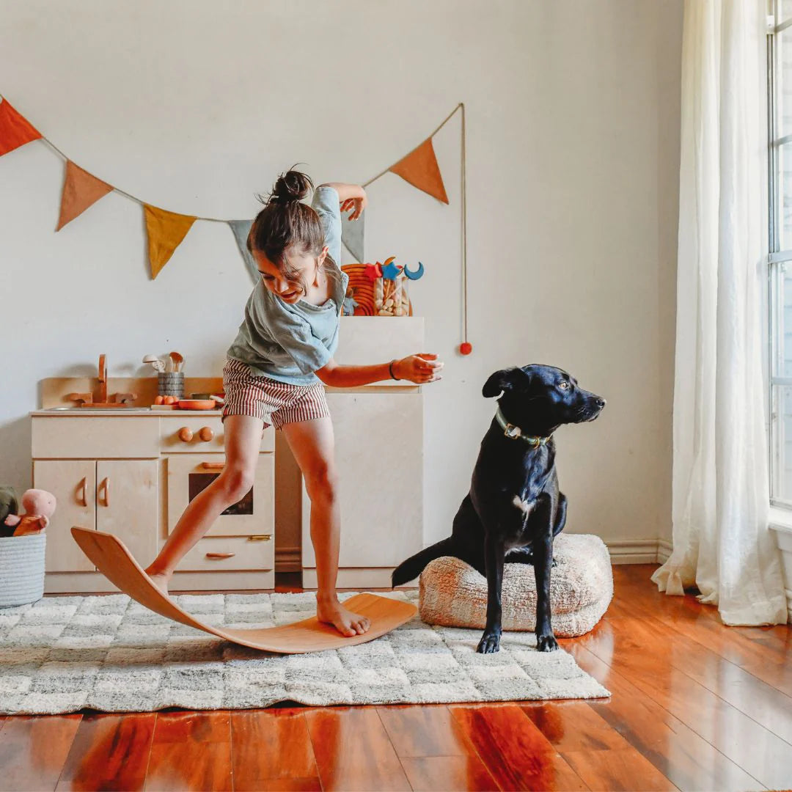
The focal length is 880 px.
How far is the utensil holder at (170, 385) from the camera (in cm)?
310.9
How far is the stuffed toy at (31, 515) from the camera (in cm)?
275.6
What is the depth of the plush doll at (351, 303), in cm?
305.3
